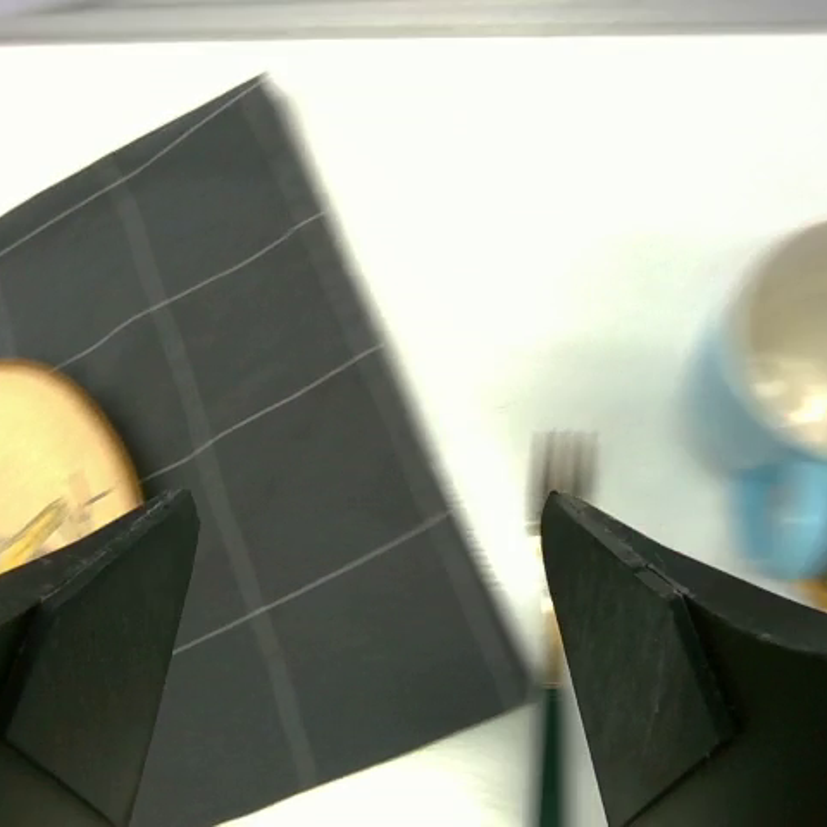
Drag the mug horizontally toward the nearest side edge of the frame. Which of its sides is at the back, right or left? Left.
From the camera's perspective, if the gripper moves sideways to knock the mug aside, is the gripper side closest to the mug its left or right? Right.
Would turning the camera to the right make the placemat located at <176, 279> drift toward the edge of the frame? Yes.
